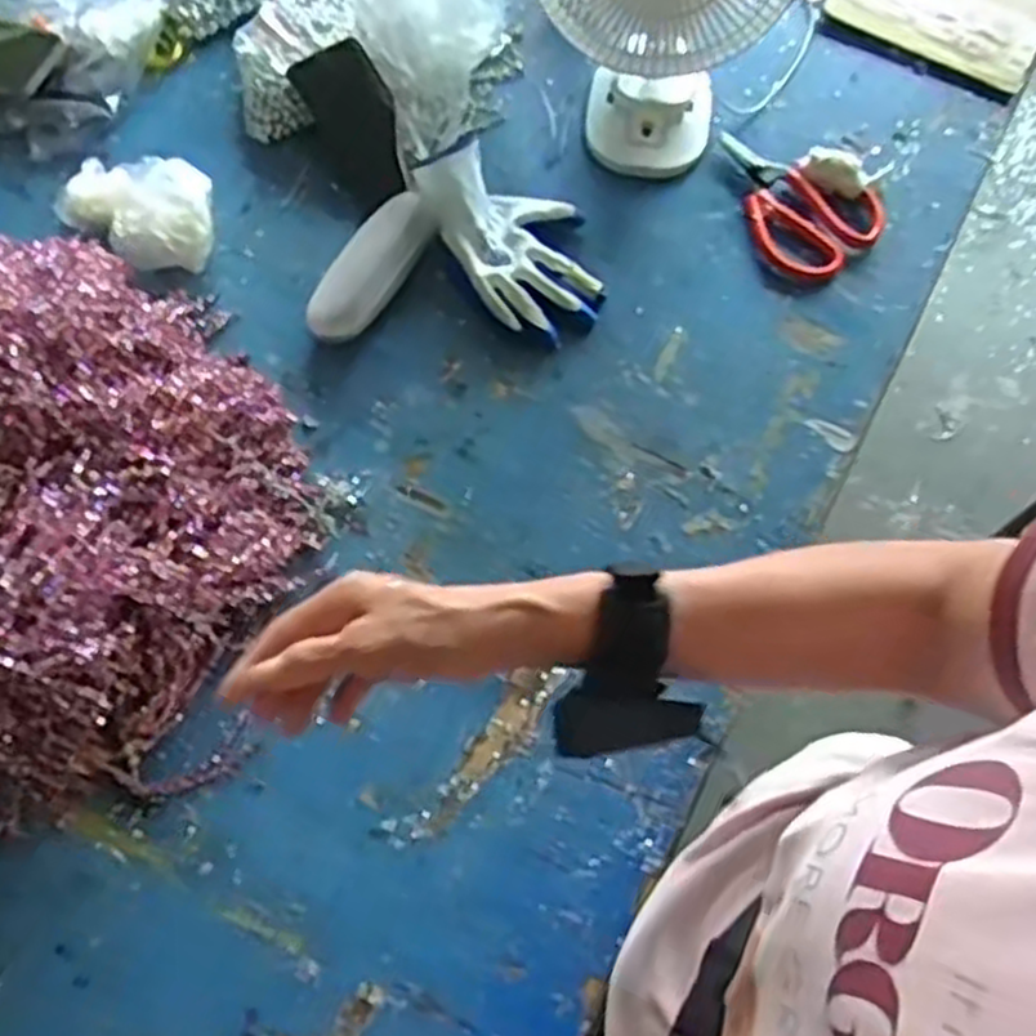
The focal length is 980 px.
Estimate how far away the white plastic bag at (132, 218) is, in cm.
89.1
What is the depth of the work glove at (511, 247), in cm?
87.5
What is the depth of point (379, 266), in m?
0.86
